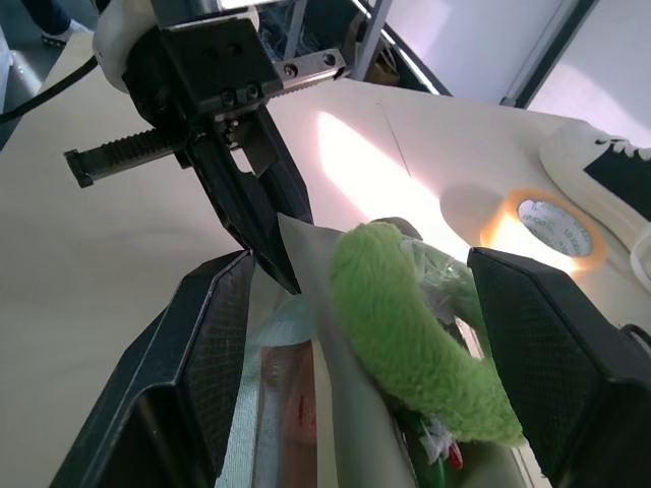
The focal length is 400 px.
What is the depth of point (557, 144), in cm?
49.2
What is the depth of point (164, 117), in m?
0.16
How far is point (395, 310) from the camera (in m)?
0.10
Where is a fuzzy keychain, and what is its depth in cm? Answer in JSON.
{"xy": [407, 334], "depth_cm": 9.7}
